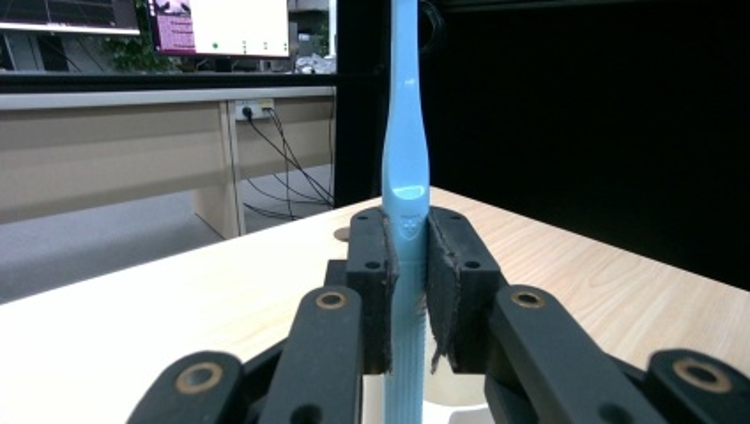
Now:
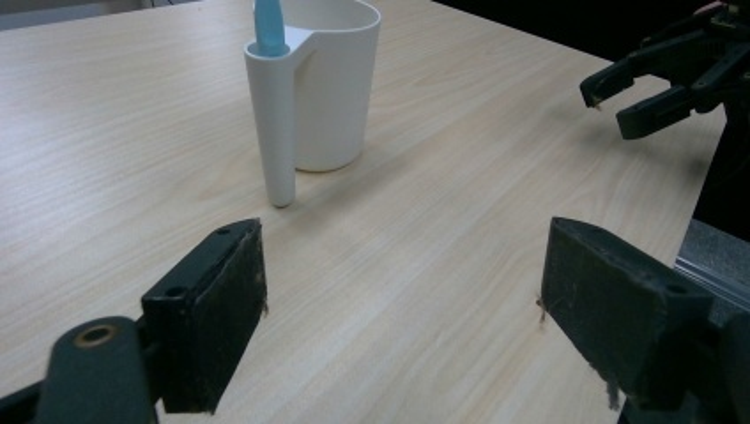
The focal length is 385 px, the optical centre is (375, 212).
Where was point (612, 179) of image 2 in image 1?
out of view
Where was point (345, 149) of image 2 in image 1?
out of view
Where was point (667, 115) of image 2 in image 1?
out of view
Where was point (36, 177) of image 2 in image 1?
out of view
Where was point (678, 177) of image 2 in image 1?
out of view
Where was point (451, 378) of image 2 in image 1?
out of view
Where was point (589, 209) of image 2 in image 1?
out of view
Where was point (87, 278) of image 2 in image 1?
out of view
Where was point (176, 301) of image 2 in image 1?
on the gripper
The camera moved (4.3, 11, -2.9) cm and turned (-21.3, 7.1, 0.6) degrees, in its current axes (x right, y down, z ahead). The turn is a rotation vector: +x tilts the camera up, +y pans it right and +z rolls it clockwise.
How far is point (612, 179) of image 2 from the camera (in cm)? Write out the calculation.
In image 1: out of view, so can't triangulate
Depth by eye: about 30.5 cm
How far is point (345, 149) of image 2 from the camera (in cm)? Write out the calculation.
In image 1: out of view, so can't triangulate
Depth by eye: about 26.1 cm
